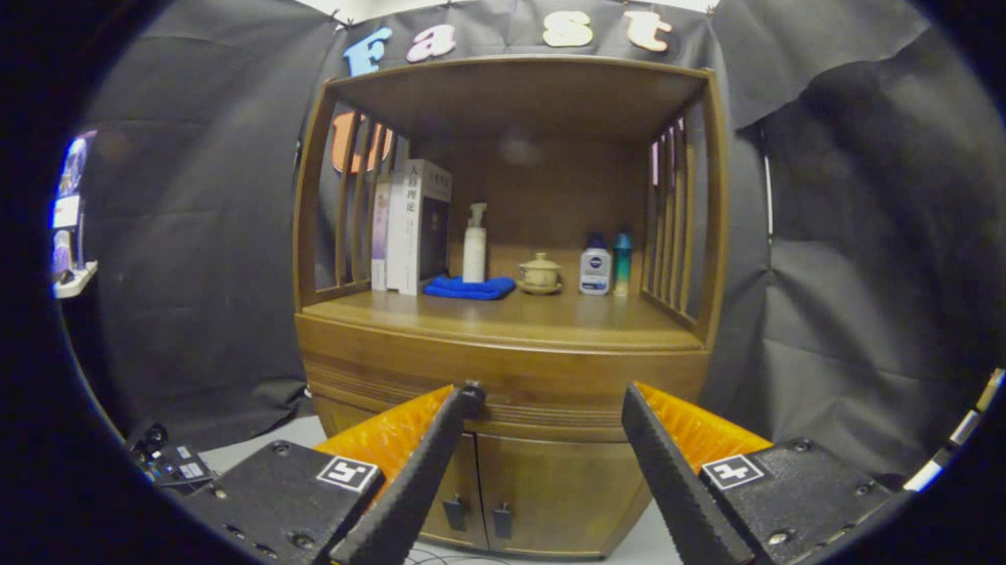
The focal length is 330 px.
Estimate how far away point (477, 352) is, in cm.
35.4
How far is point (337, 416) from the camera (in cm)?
38.4
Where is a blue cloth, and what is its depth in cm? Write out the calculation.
Location: (447, 285)
Edge pixels: (426, 287), (513, 289)
Apparent size = sqrt((513 - 426)**2 + (289 - 287)**2) = 87 px
Real size ~ 17.6 cm
Distance from the camera = focal length * real size / apparent size = 330 * 17.6 / 87 = 66.8 cm
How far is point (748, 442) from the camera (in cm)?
7.7
